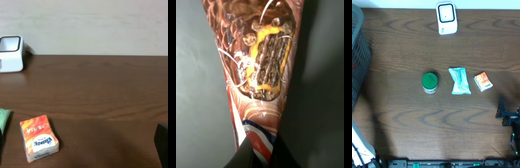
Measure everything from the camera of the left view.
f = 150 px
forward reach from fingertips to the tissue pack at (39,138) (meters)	0.11
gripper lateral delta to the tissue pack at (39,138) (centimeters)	6 to the left
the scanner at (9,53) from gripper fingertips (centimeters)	43
